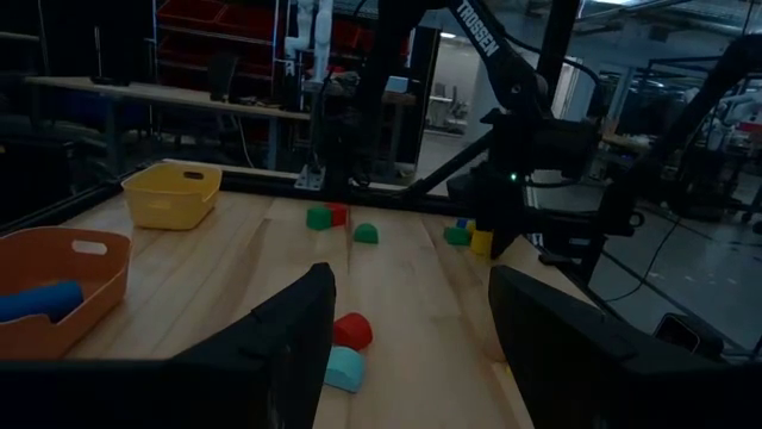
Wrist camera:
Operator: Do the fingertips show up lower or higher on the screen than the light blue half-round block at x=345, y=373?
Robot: higher
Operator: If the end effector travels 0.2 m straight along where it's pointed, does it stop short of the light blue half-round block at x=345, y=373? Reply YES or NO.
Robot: NO
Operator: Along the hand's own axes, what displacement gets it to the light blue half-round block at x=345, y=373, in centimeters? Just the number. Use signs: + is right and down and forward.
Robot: [-4.2, 16.9, 15.4]
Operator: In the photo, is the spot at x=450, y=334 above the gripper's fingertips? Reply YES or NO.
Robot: NO
